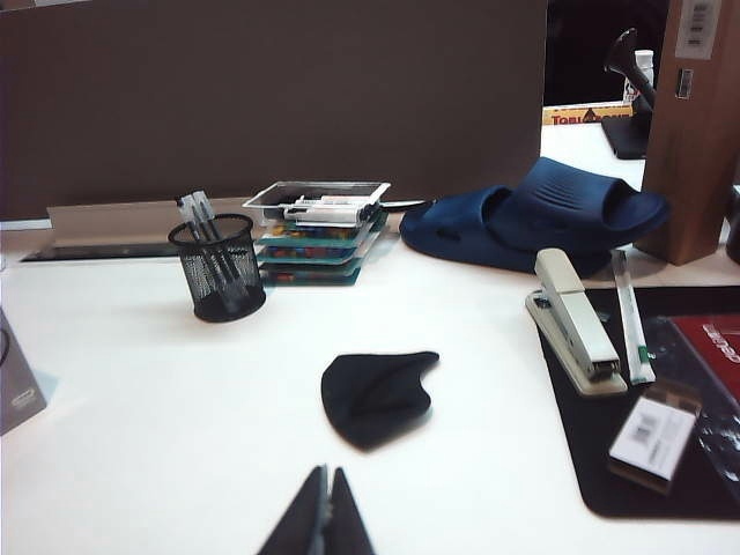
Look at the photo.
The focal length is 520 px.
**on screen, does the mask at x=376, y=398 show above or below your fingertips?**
Above

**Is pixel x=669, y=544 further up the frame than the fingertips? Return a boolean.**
False

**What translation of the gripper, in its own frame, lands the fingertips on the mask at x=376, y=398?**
3 millimetres right, then 238 millimetres down, then 262 millimetres forward

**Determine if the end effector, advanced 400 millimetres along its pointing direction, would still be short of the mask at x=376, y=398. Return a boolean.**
False

